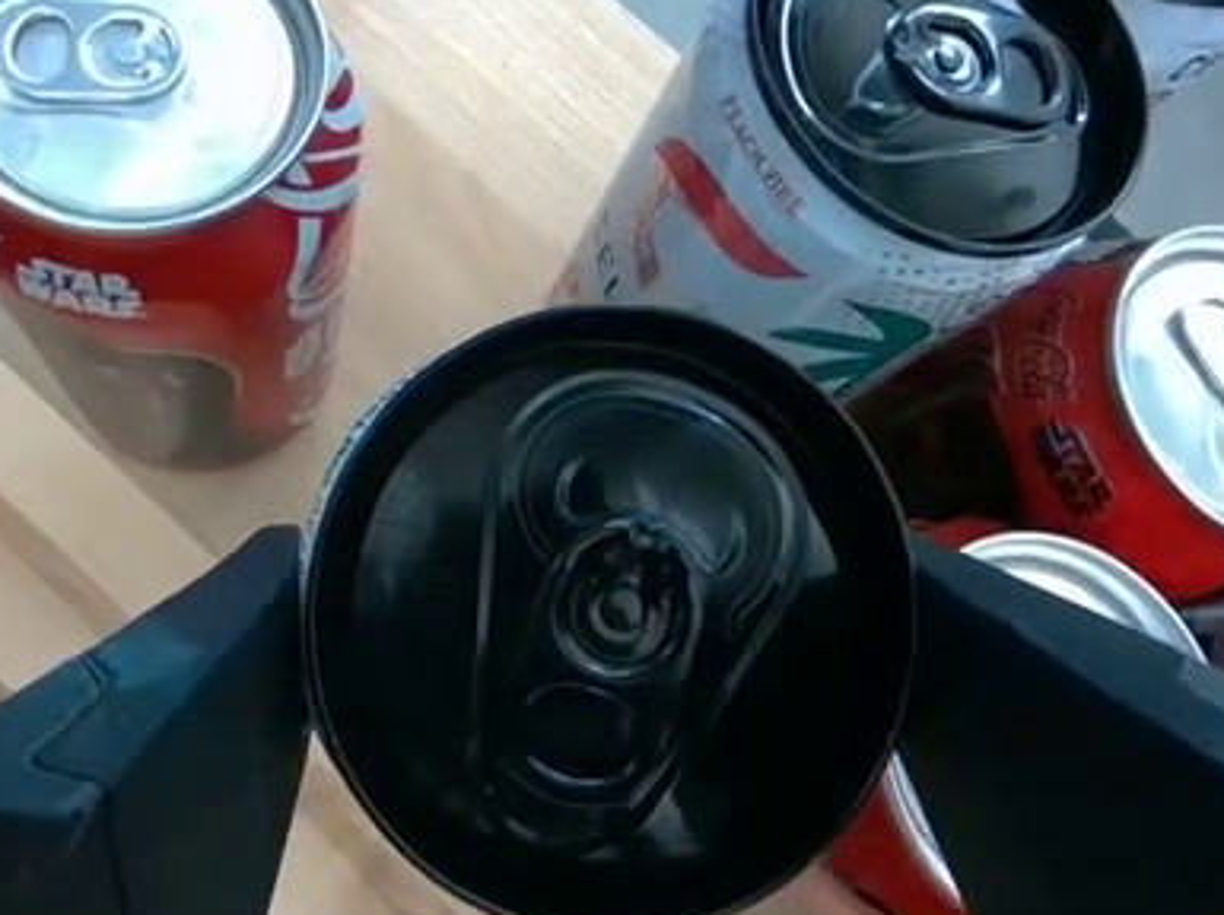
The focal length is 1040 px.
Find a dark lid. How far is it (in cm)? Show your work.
Position in the image: (608, 602)
Edge pixels: (306, 622), (910, 622)
Size in pixels = 910 - 306 = 604 px
Real size ≈ 5.4 cm
Depth = focal length · real size / size in pixels = 1040 · 5.4 / 604 = 9.3 cm
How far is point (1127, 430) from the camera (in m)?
0.158
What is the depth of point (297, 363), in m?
0.196
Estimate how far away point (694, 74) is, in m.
0.136
